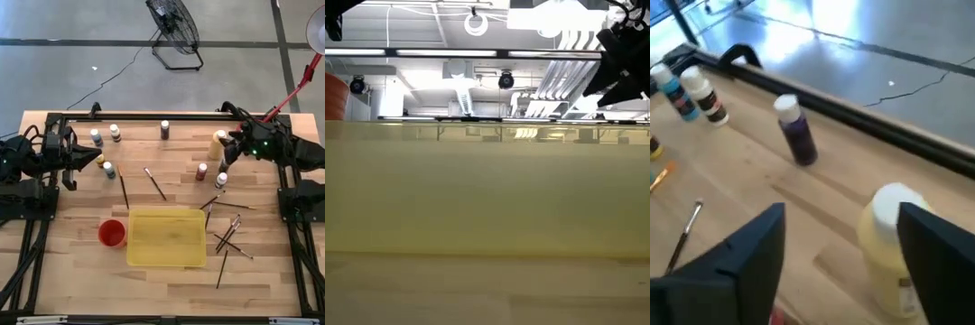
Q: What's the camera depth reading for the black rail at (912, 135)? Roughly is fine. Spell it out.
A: Thirty-eight centimetres.
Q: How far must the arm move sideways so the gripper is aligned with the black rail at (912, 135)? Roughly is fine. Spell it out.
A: Right by eleven centimetres.
